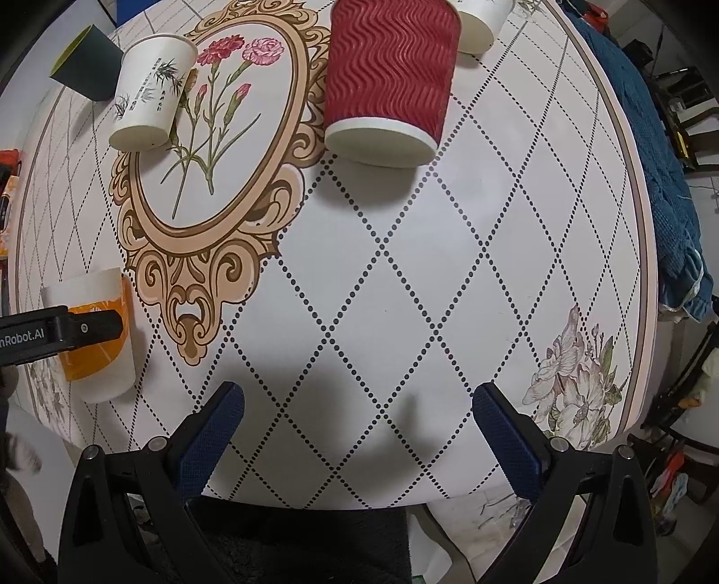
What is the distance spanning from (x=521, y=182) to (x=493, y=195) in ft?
0.102

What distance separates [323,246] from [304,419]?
0.116 m

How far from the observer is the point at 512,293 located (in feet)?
0.561

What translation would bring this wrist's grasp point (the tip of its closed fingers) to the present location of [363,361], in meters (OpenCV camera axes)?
(0.003, -0.001, 0.045)

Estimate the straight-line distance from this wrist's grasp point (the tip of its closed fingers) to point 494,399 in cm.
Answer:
6.3

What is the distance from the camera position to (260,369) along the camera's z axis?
0.574ft

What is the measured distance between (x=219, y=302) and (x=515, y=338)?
207 mm

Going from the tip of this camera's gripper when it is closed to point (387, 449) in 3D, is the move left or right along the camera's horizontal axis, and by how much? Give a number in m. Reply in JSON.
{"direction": "right", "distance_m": 0.021}

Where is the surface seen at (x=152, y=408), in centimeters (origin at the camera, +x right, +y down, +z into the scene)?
(-17.6, 8.9, 17.9)

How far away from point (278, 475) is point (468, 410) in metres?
0.153

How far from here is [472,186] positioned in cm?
16.5

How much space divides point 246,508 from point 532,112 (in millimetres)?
466

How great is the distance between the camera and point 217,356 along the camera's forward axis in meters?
0.175

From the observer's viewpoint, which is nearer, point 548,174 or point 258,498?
point 548,174

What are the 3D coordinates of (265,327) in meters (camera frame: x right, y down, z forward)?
(-0.059, 0.014, 0.173)

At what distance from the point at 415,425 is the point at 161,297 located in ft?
0.683

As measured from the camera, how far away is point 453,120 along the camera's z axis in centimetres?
16.0

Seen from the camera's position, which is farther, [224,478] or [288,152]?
[224,478]

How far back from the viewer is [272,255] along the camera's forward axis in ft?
0.554

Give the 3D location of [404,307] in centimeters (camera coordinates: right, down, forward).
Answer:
(3.0, 0.1, 17.2)

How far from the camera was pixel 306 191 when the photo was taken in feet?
0.542

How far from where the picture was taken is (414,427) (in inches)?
7.03

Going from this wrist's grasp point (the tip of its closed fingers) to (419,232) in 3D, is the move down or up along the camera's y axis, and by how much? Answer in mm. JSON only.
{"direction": "up", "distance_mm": 82}

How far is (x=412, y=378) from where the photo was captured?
175 millimetres

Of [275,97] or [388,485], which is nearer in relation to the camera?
[275,97]
